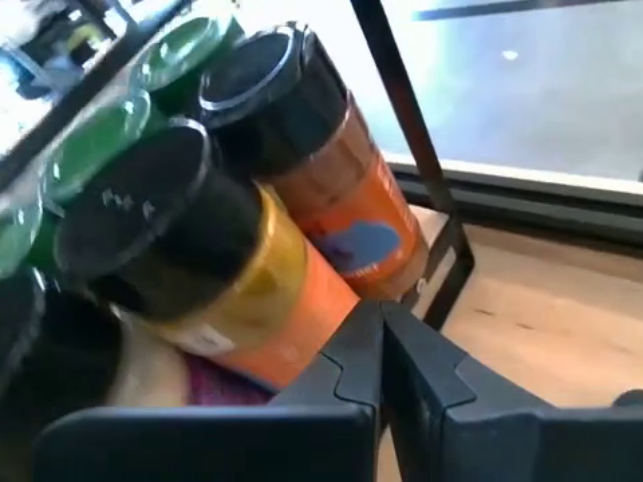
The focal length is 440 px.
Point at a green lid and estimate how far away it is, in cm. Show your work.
Pixel: (111, 129)
Opposite edges: (42, 190), (148, 96)
Span in the image = √((148 - 42)² + (190 - 96)²) = 142 px
Actual span ≈ 4.3 cm
Depth = focal length × actual span / span in the image = 440 × 4.3 / 142 = 13.3 cm
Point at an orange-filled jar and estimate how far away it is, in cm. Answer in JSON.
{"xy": [281, 115], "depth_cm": 11.5}
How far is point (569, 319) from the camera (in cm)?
19.3
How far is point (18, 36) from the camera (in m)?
2.298
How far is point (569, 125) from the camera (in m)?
1.244
